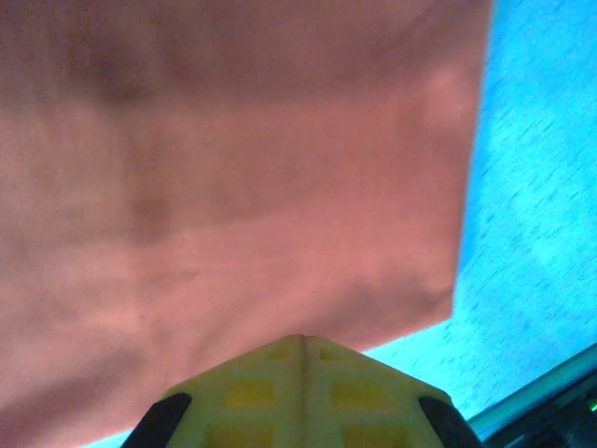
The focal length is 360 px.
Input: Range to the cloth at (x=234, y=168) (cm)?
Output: 14.0 cm
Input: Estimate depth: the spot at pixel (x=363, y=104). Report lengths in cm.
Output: 15.3 cm
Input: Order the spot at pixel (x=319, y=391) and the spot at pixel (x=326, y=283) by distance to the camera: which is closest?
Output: The spot at pixel (x=319, y=391)
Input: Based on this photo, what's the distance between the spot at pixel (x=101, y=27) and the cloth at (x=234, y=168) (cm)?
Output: 6.1 cm
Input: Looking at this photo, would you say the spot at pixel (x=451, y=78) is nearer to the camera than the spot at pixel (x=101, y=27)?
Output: No
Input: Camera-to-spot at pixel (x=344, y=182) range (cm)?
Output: 16.1 cm
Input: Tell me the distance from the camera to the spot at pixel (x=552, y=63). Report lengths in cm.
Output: 18.7 cm
